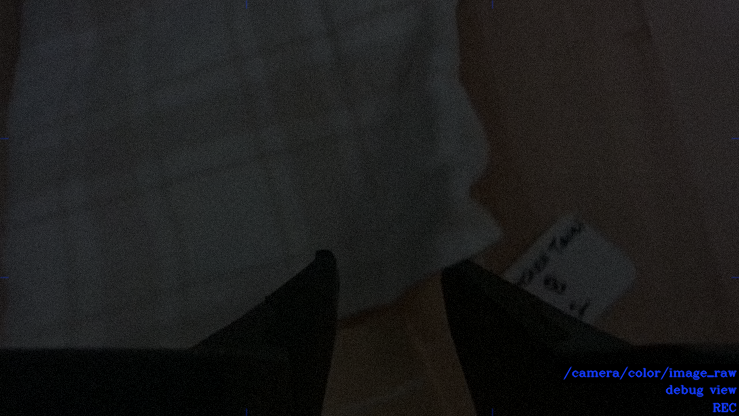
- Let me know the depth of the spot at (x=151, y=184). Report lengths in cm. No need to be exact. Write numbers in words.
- seventeen centimetres
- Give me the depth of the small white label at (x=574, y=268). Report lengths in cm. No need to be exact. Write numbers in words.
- fifteen centimetres
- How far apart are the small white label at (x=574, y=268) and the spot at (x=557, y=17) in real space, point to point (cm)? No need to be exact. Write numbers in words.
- eleven centimetres
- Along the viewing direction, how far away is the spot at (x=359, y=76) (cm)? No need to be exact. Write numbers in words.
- sixteen centimetres
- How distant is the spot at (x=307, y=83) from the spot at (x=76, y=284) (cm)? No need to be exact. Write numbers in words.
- fourteen centimetres
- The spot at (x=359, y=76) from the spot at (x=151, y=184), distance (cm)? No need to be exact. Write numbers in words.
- eleven centimetres
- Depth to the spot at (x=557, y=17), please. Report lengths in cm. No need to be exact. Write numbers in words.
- seventeen centimetres
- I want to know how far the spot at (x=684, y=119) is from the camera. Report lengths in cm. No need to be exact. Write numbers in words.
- fifteen centimetres
